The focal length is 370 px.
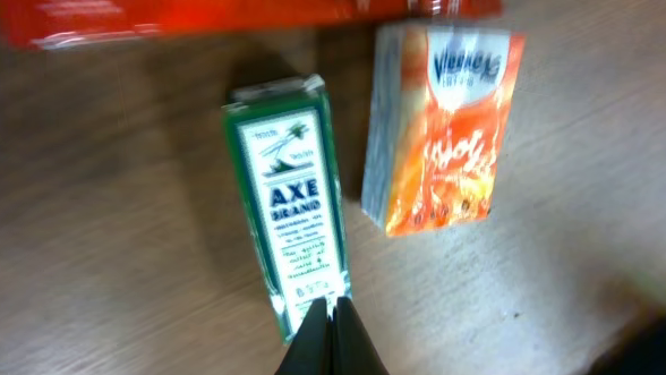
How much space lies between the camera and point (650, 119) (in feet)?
0.710

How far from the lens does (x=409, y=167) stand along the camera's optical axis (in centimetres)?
13.3

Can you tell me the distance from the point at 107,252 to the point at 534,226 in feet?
0.713

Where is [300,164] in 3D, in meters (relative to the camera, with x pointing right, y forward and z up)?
(-0.011, 0.122, 0.008)

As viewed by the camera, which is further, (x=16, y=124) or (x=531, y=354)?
(x=531, y=354)

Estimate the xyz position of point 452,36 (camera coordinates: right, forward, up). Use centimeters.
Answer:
(4.0, 12.1, 5.0)

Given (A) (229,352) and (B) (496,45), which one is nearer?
(B) (496,45)

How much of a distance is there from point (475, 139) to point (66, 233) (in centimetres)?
15.2

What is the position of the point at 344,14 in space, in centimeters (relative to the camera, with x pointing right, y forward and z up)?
(0.4, 12.2, 5.8)

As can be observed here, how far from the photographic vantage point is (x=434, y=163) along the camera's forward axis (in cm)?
13.6

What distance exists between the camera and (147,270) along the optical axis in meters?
0.144

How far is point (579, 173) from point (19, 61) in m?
0.259

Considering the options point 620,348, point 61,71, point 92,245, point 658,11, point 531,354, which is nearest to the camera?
point 61,71

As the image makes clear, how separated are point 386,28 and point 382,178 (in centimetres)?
5.4

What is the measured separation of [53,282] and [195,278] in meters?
0.049

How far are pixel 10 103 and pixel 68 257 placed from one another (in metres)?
0.055

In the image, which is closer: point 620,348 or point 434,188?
point 434,188

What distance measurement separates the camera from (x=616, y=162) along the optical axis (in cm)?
22.0

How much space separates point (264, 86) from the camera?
131mm

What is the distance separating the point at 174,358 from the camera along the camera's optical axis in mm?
163

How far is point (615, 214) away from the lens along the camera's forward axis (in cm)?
24.0

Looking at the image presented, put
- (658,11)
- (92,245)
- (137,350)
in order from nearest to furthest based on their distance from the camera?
(92,245) → (137,350) → (658,11)

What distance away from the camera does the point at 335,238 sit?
0.454ft
